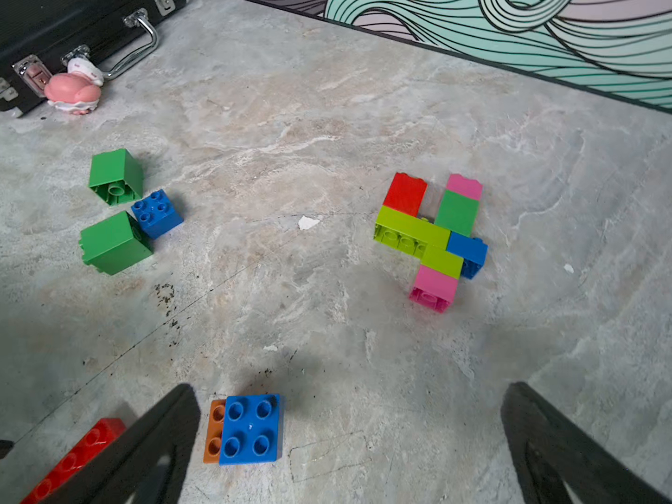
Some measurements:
Q: How far must the jaws travel forward to reach the level of the small blue brick at (156,212)?
A: 20.5cm
Q: How far laterally do the gripper fingers have to travel to be aligned with the small blue brick at (156,212)?
A: left by 17.9cm
